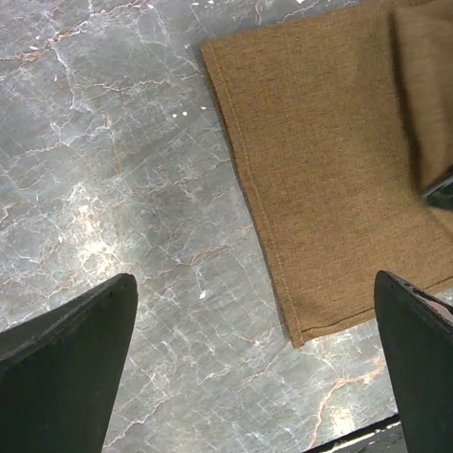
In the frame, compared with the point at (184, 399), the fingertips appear higher.
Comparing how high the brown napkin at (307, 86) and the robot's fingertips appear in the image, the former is higher.
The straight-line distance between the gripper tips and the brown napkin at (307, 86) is 0.202 m.
